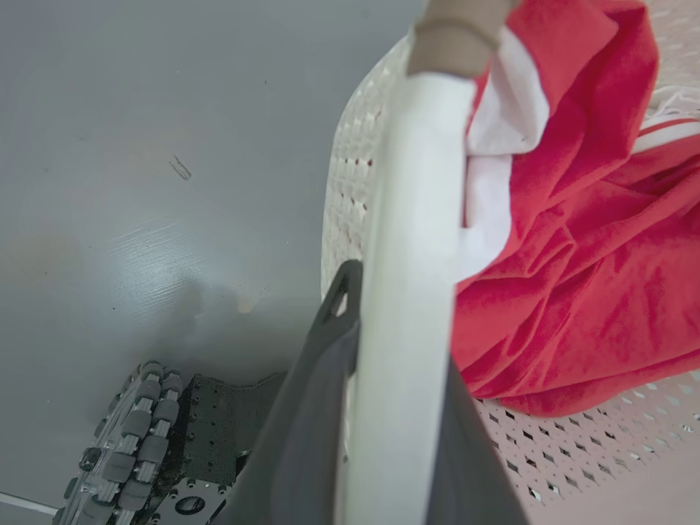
In this image, the depth of the point at (100,259) is roughly 37.2 cm.
Looking through the camera, the point at (166,233) is about 37.9 cm away.
Measured point to point, the point at (100,259) and the point at (227,308) are 14.0 cm apart.
The distance from the camera to the point at (24,375) is 40.2 cm.
The Euclidean distance from the point at (257,276) to the point at (296,262) measures 4.9 cm.
Measured in 3D, the distance from the point at (166,233) to the point at (215,281) is 7.5 cm.
